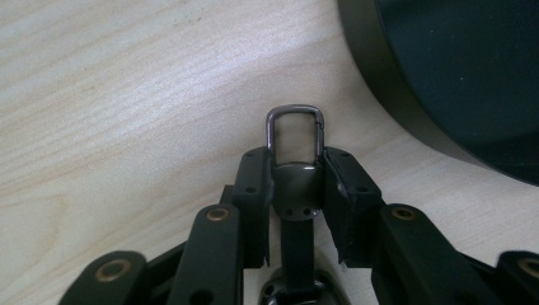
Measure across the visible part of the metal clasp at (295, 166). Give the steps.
Physical size: about 4.2 cm
Endpoints: (295, 104), (295, 220)
Size in the image = 220 - 104 = 116 px
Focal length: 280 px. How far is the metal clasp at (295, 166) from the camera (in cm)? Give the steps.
Distance = focal length * physical size / size in the image = 280 * 4.2 / 116 = 10.1 cm
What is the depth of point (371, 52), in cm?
8.4
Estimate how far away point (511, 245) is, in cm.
11.7
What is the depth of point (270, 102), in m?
0.10
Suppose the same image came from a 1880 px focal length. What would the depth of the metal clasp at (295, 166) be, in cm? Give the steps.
Distance = focal length * physical size / size in the image = 1880 * 4.2 / 116 = 68.1 cm
